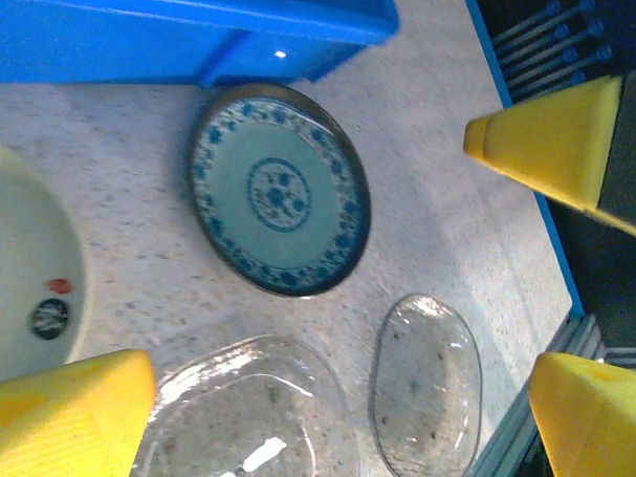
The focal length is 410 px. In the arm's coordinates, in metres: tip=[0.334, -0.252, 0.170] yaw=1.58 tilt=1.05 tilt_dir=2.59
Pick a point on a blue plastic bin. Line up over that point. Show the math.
Blue plastic bin: at (157, 28)
Going straight down, the gripper lands at: (128, 372)
Error right in the picture ≈ -0.034 m, after correcting for the viewing angle (in raw pixels, the point is right of the landing spot)
Error up in the picture ≈ 0.145 m
Picture right, in the arm's axes = (cos(yaw), sin(yaw)) = (cos(1.58), sin(1.58)) = (-0.009, 1.000)
Picture up, in the arm's axes = (-sin(yaw), cos(yaw)) = (-1.000, -0.009)
Move = error right * picture right + error up * picture up = -0.034 * (-0.009, 1.000) + 0.145 * (-1.000, -0.009) = (-0.145, -0.035) m
New position = tip + move = (0.334, -0.252) + (-0.145, -0.035) = (0.189, -0.287) m
Distance to move = sqrt((-0.145)^2 + (-0.035)^2) = 0.149 m
Lined up before moving (within 0.02 m)? 0.149 >= 0.02, so no
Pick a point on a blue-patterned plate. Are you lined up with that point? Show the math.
Blue-patterned plate: at (278, 178)
Going straight down, the gripper lands at: (128, 372)
Error right in the picture ≈ 0.076 m
Error up in the picture ≈ 0.130 m
Picture right, in the arm's axes = (cos(yaw), sin(yaw)) = (cos(1.58), sin(1.58)) = (-0.009, 1.000)
Picture up, in the arm's axes = (-sin(yaw), cos(yaw)) = (-1.000, -0.009)
Move = error right * picture right + error up * picture up = 0.076 * (-0.009, 1.000) + 0.130 * (-1.000, -0.009) = (-0.131, 0.075) m
New position = tip + move = (0.334, -0.252) + (-0.131, 0.075) = (0.203, -0.177) m
Distance to move = sqrt((-0.131)^2 + 0.075^2) = 0.151 m
Lined up (within 0.02 m)? 0.151 >= 0.02, so no
